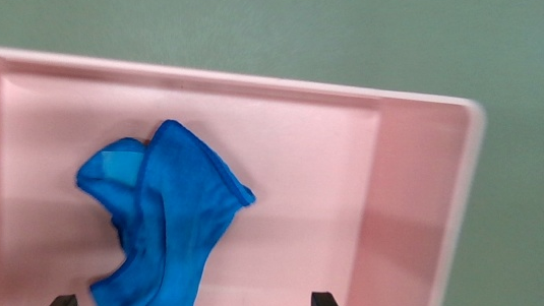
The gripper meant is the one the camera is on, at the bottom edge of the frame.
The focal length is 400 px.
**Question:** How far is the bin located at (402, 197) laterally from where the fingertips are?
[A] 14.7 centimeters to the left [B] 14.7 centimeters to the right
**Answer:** B

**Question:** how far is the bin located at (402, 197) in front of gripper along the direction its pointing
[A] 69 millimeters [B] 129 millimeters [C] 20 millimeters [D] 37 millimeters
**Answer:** B

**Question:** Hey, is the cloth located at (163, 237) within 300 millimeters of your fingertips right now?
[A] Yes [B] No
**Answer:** A

